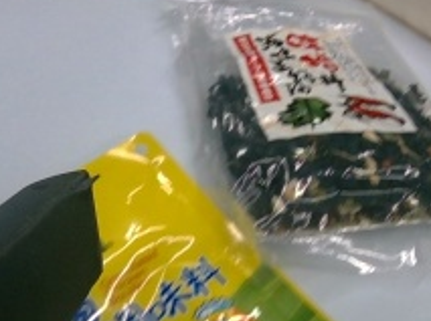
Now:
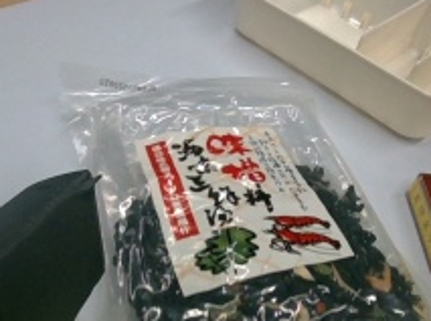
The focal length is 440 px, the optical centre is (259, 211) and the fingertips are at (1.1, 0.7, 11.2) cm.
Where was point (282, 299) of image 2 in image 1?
[353, 152]
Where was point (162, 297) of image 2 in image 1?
[250, 140]
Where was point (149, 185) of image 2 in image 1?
[237, 63]
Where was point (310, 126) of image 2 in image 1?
[378, 38]
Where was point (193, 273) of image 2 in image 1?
[276, 126]
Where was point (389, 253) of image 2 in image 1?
out of view
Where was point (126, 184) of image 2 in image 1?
[216, 64]
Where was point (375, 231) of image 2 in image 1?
out of view
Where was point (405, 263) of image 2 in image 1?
out of view
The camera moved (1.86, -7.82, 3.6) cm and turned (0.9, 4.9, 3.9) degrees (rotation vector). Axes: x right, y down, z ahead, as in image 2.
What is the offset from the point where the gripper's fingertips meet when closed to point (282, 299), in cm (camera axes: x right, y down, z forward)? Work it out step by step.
Same point in image 1: (353, 152)
Lens distortion: small
Corrected for the turn = (353, 152) rotated by (-0.9, -4.9, -3.9) degrees = (310, 155)
Disparity in y = 155 − 299 = -144 px
Pixels from centre = 155 − 211 = -56 px
Depth = (focal length × move down − pixels from centre × move ahead) / disparity = (440 × (-7.82) − (-56) × 3.6) / (-144) = (-3440.8 − (-201.6)) / (-144) = -3239.2 / (-144) = 22.5 cm
Right of the camera = (x − centre x) × depth / focal length = (282 − 259) × 22.5 / 440 = 1.2 cm
Down from the camera = (y − centre y) × depth / focal length = (299 − 211) × 22.5 / 440 = 4.5 cm
From the fingertips = (right, down, depth) − fingertips = (1.2, 4.5, 22.5) − (1.1, 0.7, 11.2) = (0.1, 3.8, 11.3) cm
Would closing now pinch that exact spot? no
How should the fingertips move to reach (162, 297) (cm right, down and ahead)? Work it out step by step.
Same point in image 1: (250, 140)
Lens distortion: small
Corrected for the turn = (250, 140) rotated by (-0.9, -4.9, -3.9) degrees = (208, 149)
Disparity in y = 149 − 297 = -148 px
Pixels from centre = 149 − 211 = -62 px
Depth = (focal length × move down − pixels from centre × move ahead) / disparity = (440 × (-7.82) − (-62) × 3.6) / (-148) = (-3440.8 − (-223.2)) / (-148) = -3217.6 / (-148) = 21.7 cm
Right of the camera = (x − centre x) × depth / focal length = (162 − 259) × 21.7 / 440 = -4.8 cm
Down from the camera = (y − centre y) × depth / focal length = (297 − 211) × 21.7 / 440 = 4.2 cm
From the fingertips = (right, down, depth) − fingertips = (-4.8, 4.2, 21.7) − (1.1, 0.7, 11.2) = (-5.9, 3.5, 10.5) cm
Would closing now pinch that exact spot? no
